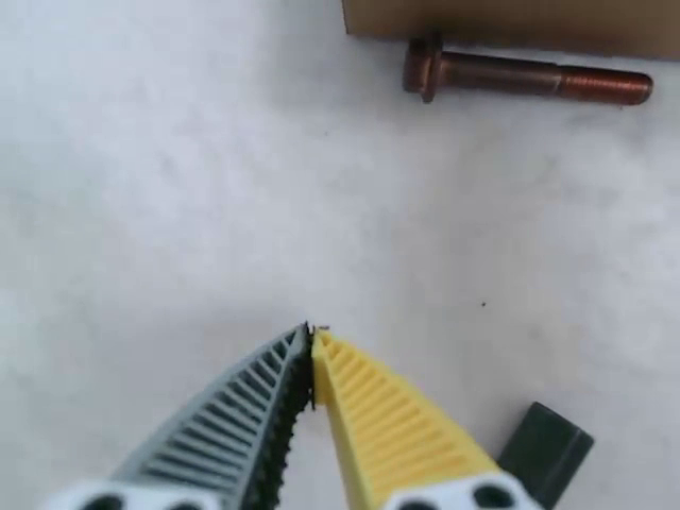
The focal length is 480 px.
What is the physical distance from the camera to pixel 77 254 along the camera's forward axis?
15.0 centimetres

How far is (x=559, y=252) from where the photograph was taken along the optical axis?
14.7cm

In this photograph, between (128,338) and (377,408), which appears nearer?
(377,408)

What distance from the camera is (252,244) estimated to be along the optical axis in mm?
148

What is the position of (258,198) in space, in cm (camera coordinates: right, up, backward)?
(-2.2, 1.6, -14.9)

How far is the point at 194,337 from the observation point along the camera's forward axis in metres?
0.147

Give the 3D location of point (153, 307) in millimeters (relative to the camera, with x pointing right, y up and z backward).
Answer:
(-54, -18, -148)

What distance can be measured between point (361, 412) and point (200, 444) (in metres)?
0.033

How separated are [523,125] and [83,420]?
16.2cm

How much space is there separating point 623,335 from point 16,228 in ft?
0.618

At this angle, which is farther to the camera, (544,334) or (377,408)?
(544,334)

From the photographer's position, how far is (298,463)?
144 millimetres

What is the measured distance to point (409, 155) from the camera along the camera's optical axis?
149 millimetres

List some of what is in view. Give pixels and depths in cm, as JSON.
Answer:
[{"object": "bolt", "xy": [526, 78], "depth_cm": 14.3}]

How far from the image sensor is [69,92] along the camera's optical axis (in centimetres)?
15.2

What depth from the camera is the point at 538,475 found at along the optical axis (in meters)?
0.130

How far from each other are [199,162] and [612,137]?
12.7cm
